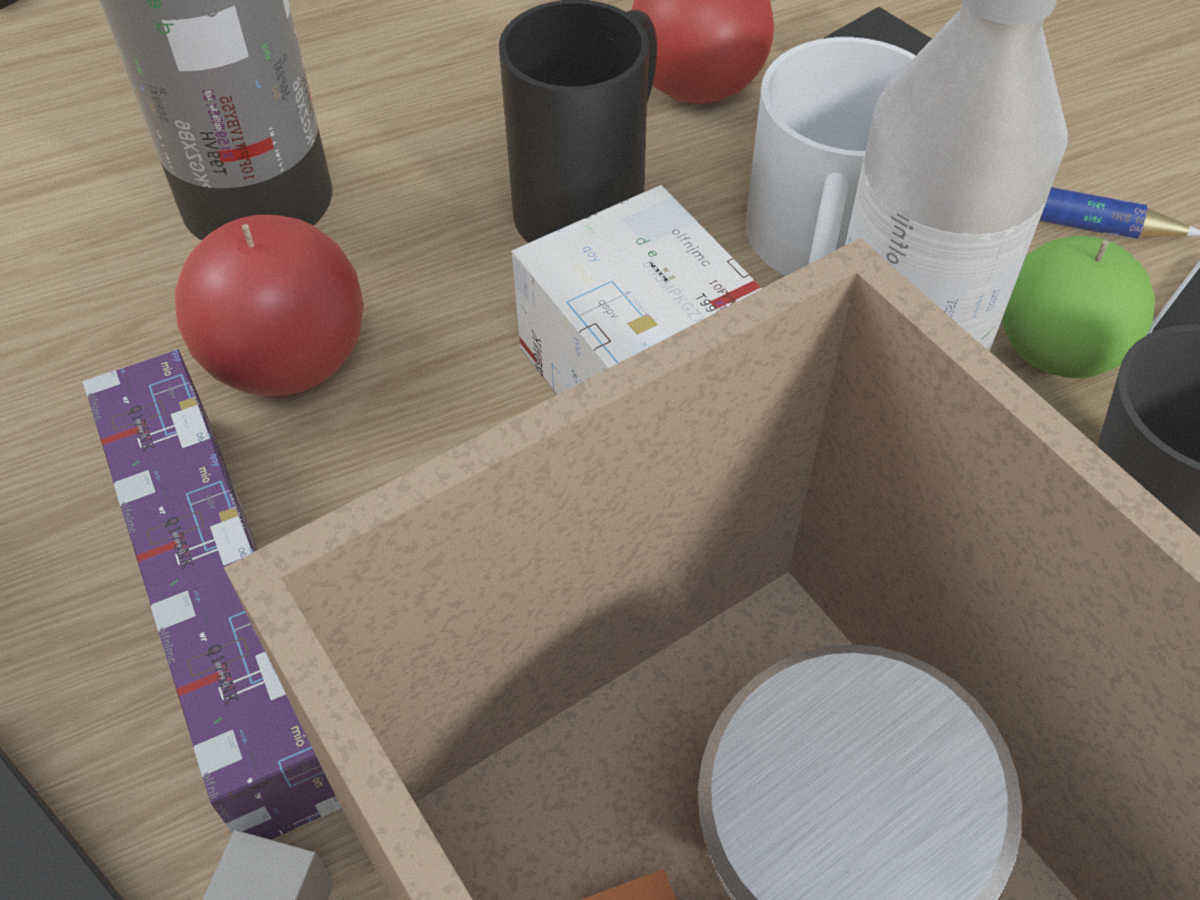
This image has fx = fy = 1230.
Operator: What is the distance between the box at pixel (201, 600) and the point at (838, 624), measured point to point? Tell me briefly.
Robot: The distance is about 234 mm.
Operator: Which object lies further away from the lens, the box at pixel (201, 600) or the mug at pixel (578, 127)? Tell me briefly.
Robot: The mug, I'd say.
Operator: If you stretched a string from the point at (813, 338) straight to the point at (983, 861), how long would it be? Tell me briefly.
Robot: My estimate is 151 mm.
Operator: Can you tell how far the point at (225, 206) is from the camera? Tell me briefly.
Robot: 576 mm, roughly.
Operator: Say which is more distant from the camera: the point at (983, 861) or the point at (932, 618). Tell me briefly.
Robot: The point at (932, 618).
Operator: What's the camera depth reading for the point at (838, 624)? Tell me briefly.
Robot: Its depth is about 470 mm.
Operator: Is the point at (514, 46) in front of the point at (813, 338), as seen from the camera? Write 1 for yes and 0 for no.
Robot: 0
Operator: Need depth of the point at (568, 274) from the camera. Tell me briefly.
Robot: It's 500 mm away.
